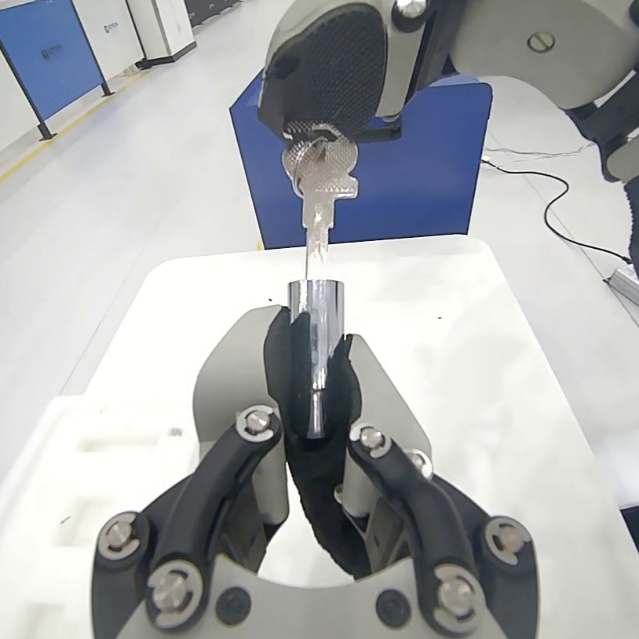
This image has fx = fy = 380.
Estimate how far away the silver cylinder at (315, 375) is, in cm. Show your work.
Real size ≈ 4.8 cm
Edges: (315, 279), (315, 438)
Apparent size = 438 − 279 = 159 px
Distance from the camera = focal length × real size ÷ apparent size = 380 × 4.8 ÷ 159 = 11.5 cm
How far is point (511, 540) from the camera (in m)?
0.070
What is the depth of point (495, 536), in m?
0.071
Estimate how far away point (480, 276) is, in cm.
56.9
